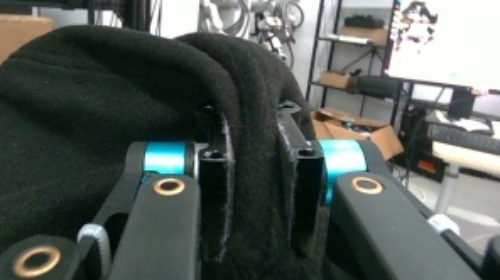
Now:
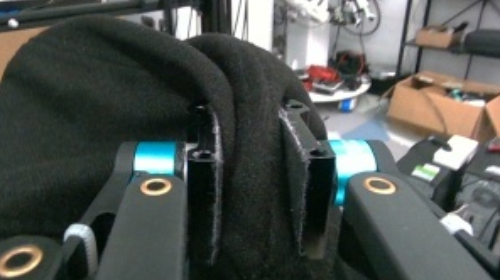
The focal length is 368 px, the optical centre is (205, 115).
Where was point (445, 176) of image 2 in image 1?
hidden
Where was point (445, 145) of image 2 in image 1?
hidden
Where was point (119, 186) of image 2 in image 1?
on the gripper
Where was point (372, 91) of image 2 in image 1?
hidden
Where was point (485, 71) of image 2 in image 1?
[374, 110]
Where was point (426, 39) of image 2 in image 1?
[329, 80]
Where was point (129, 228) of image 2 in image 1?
on the gripper
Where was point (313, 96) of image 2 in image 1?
hidden
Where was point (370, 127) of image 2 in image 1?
hidden
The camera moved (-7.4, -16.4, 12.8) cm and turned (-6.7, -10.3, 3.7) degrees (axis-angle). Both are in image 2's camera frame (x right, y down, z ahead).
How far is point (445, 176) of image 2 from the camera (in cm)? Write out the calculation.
Match in image 1: hidden, so can't triangulate
Depth by eye ≈ 127.5 cm
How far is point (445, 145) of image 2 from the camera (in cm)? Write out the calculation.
Match in image 1: hidden, so can't triangulate
Depth by eye ≈ 140.0 cm
